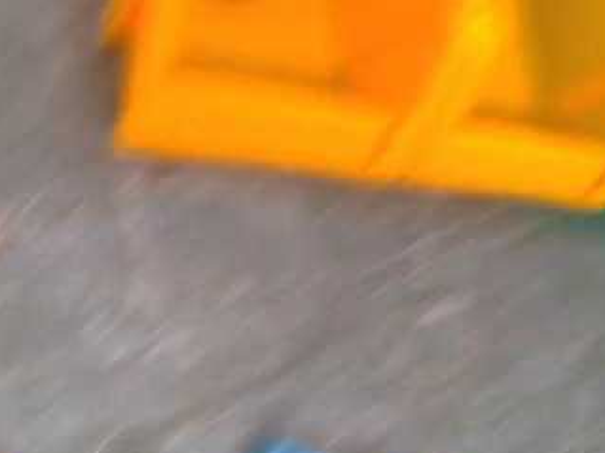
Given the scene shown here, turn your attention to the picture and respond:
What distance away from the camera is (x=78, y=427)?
0.841 ft

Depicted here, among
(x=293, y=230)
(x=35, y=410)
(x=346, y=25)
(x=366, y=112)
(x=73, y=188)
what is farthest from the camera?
(x=346, y=25)

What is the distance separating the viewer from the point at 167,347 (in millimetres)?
280

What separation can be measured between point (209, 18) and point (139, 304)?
0.417ft

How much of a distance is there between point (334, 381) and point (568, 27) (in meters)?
0.218

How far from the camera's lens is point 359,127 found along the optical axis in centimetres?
29.2

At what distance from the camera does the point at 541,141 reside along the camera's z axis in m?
0.338

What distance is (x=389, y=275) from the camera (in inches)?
13.36

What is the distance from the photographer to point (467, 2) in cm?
28.3

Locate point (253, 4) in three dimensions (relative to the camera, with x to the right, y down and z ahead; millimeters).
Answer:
(-22, -97, 330)

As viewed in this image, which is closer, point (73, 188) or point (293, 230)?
point (73, 188)

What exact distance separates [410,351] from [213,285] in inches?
3.83

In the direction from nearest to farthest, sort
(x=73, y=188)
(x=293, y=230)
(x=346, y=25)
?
(x=73, y=188)
(x=293, y=230)
(x=346, y=25)

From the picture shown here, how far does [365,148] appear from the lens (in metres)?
0.300

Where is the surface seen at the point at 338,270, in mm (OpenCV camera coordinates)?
(15, 19, 326)

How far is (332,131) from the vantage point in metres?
0.288

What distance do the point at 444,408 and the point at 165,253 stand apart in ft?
0.474

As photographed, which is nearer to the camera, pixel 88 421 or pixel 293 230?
pixel 88 421

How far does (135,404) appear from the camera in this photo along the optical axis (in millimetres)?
268

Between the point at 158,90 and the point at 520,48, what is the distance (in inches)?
9.14

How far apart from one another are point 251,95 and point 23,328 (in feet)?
0.382

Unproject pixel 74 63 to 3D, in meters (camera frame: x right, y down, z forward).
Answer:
(-0.089, -0.064, 0.285)
